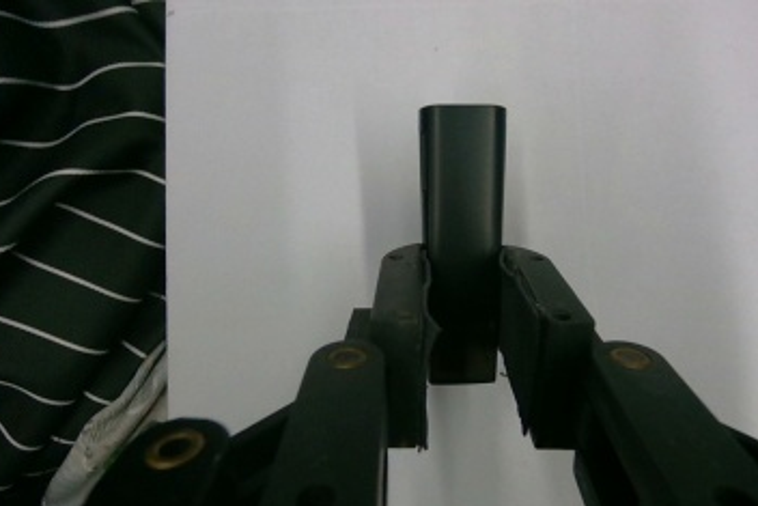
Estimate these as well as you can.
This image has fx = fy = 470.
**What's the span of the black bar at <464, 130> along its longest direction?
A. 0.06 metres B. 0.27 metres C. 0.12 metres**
A.

